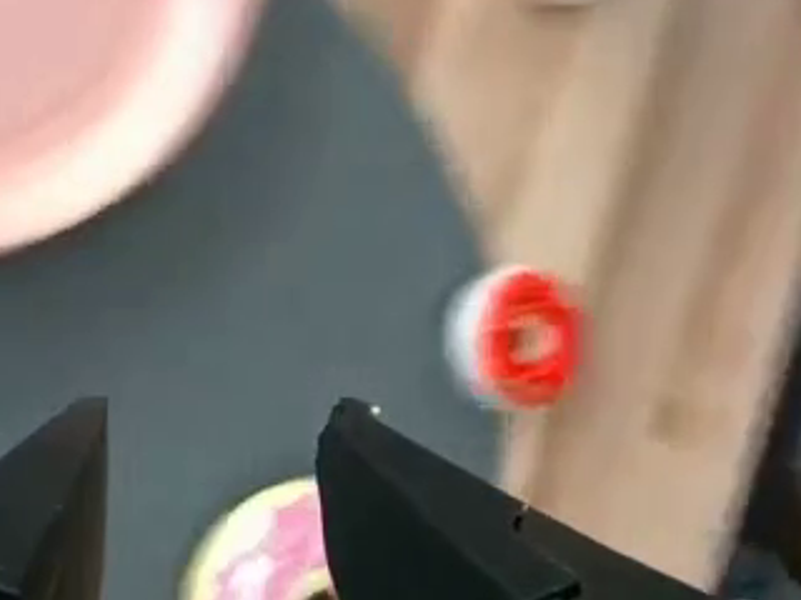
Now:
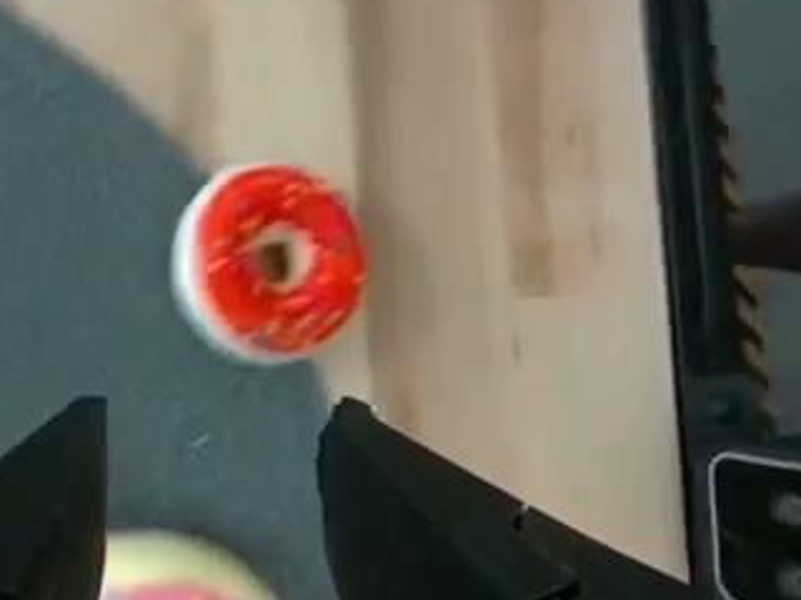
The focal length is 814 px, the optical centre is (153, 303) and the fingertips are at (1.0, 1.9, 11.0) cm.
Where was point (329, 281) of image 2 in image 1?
[556, 367]
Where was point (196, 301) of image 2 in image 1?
[474, 347]
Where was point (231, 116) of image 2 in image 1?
[522, 231]
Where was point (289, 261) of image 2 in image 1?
[524, 344]
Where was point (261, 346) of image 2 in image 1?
[502, 393]
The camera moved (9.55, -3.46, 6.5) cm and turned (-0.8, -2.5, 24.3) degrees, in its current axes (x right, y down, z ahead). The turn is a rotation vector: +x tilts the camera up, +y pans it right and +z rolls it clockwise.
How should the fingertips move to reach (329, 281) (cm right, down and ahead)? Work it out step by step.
Match in image 1: (556, 367)
Lens distortion: small
Corrected for the turn = (556, 367) rotated by (0.8, 2.5, -24.3) degrees = (588, 174)
Disparity in x = 588 - 329 = 259 px
Pixels from centre = 588 - 153 = 435 px
Depth = (focal length × move right - pixels from centre × move ahead) / disparity = (814 × 9.55 - 435 × 6.5) / 259 = (7773.7 - 2827.5) / 259 = 4946.2 / 259 = 19.1 cm
Right of the camera = (x - centre x) × depth / focal length = (329 - 153) × 19.1 / 814 = 4.1 cm
Down from the camera = (y - centre y) × depth / focal length = (281 - 303) × 19.1 / 814 = -0.5 cm
Offset = (right, down, depth) - fingertips = (4.1, -0.5, 19.1) - (1.0, 1.9, 11.0) = (3.1, -2.4, 8.1) cm
Would closing now pinch that exact spot? no
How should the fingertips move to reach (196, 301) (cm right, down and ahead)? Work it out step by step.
Match in image 1: (474, 347)
Lens distortion: small
Corrected for the turn = (474, 347) rotated by (0.8, 2.5, -24.3) degrees = (502, 191)
Disparity in x = 502 - 196 = 306 px
Pixels from centre = 502 - 153 = 349 px
Depth = (focal length × move right - pixels from centre × move ahead) / disparity = (814 × 9.55 - 349 × 6.5) / 306 = (7773.7 - 2268.5) / 306 = 5505.2 / 306 = 18.0 cm
Right of the camera = (x - centre x) × depth / focal length = (196 - 153) × 18.0 / 814 = 1.0 cm
Down from the camera = (y - centre y) × depth / focal length = (301 - 303) × 18.0 / 814 = 0.0 cm
Offset = (right, down, depth) - fingertips = (1.0, 0.0, 18.0) - (1.0, 1.9, 11.0) = (0.0, -1.9, 7.0) cm
Would closing now pinch that exact spot? no
